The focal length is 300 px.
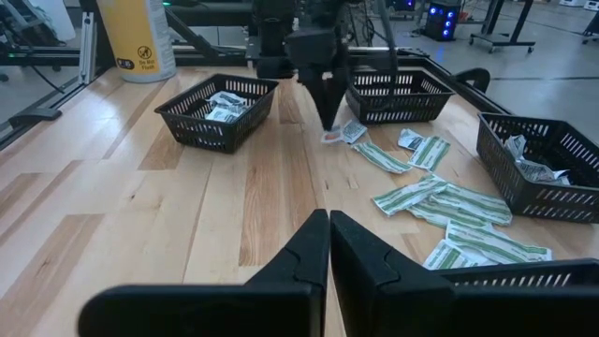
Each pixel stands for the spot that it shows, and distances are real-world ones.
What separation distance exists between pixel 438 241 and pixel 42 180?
1.440 feet

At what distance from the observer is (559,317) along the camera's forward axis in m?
0.04

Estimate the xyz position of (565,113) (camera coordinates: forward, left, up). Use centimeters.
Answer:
(228.4, -202.1, 44.2)

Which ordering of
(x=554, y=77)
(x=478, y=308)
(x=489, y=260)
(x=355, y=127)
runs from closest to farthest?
(x=478, y=308), (x=489, y=260), (x=355, y=127), (x=554, y=77)

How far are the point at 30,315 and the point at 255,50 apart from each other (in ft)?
2.15

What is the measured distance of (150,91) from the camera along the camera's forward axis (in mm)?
575

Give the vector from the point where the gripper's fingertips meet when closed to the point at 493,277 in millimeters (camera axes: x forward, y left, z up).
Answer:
(91, -118, -53)

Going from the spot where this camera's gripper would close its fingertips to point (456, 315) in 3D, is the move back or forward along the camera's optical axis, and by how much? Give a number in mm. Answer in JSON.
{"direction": "back", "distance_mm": 74}

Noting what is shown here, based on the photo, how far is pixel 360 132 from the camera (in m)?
0.44

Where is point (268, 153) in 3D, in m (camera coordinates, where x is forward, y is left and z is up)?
(0.408, 0.048, 0.024)

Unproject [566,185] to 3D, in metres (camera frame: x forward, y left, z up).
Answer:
(0.283, -0.251, -0.014)

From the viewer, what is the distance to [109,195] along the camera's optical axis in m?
0.33

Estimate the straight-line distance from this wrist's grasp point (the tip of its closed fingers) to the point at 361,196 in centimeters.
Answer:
24.0

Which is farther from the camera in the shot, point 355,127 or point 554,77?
point 554,77

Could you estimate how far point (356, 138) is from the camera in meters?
0.43

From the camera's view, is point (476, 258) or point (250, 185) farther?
point (250, 185)

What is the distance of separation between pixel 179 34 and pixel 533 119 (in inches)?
26.95

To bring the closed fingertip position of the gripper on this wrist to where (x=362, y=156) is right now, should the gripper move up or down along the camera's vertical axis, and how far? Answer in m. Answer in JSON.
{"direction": "up", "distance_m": 0.038}

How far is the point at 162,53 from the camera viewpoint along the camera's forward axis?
1.946 feet

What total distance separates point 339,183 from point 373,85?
0.27 m

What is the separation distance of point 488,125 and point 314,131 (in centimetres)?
23.3

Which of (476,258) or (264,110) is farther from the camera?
(264,110)

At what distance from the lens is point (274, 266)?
0.06 m

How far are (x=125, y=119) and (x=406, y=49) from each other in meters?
0.68

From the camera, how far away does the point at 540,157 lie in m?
0.41

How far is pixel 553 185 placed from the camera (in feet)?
0.93

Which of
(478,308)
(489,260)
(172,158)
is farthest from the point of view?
(172,158)
